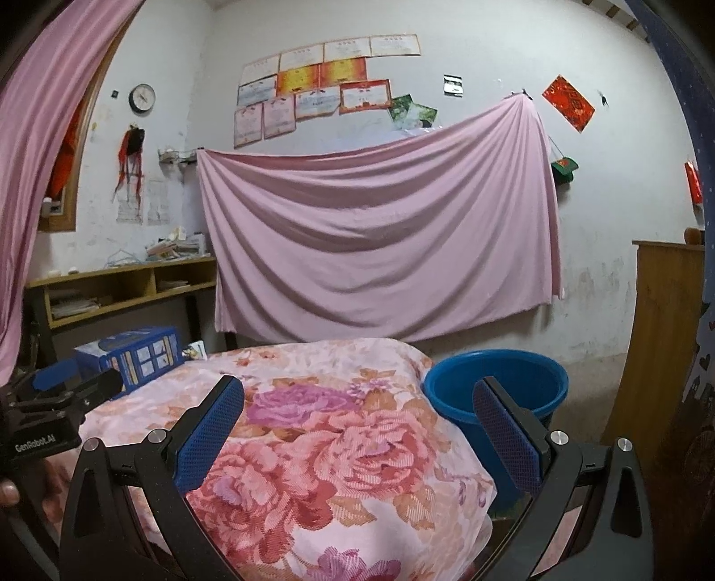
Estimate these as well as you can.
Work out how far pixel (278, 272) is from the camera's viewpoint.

about 4.3ft

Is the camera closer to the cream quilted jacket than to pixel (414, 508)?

no cream quilted jacket in view

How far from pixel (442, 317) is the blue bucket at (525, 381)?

about 2.5ft

